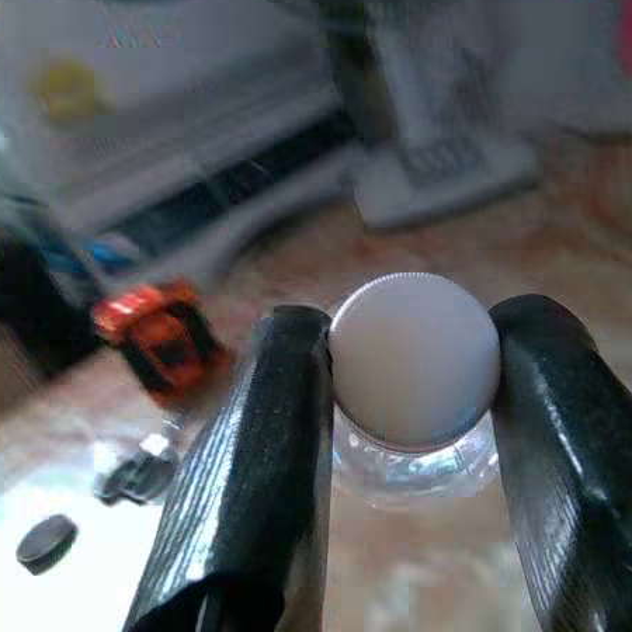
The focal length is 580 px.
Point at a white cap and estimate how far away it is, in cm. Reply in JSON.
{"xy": [415, 351], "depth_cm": 9.0}
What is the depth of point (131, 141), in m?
0.858
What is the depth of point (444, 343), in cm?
9.1
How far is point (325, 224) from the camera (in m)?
0.785
